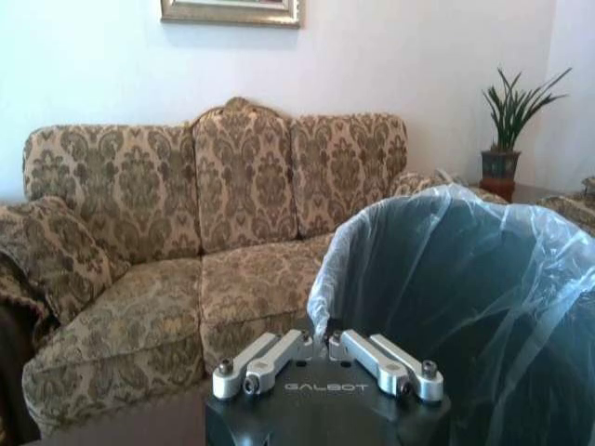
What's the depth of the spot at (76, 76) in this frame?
5.3 ft.
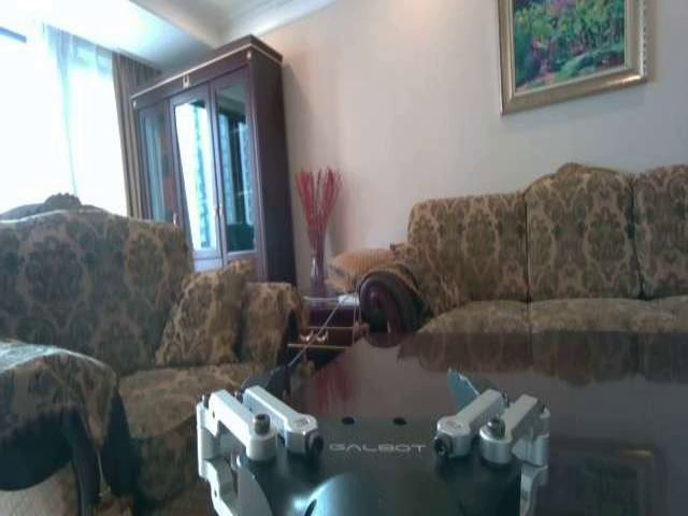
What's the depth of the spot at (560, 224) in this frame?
6.6 ft.
